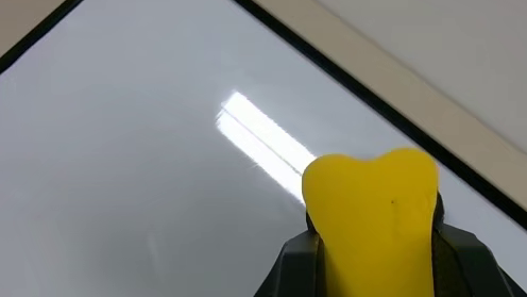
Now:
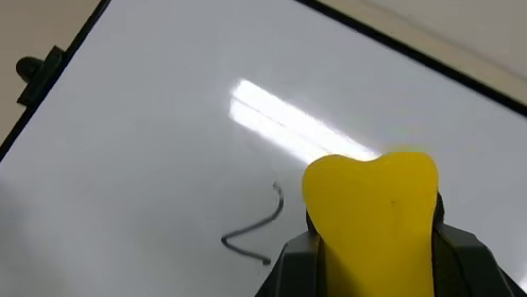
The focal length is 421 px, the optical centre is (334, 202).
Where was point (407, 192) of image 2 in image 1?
moved
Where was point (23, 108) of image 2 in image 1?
out of view
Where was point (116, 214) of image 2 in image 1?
out of view
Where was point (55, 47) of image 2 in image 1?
out of view
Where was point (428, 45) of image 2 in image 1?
[503, 181]
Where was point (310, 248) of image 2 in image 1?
on the gripper
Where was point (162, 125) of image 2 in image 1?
[99, 216]
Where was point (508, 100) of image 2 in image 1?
out of view
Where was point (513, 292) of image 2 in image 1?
on the gripper
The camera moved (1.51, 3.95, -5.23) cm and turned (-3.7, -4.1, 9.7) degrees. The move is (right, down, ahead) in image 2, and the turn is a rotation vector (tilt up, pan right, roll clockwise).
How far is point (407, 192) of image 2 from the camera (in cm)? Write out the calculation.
Match in image 1: it moved, so can't triangulate
Depth by eye ≈ 9.0 cm
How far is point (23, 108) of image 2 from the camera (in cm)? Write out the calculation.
Match in image 1: out of view, so can't triangulate
Depth by eye ≈ 19.4 cm
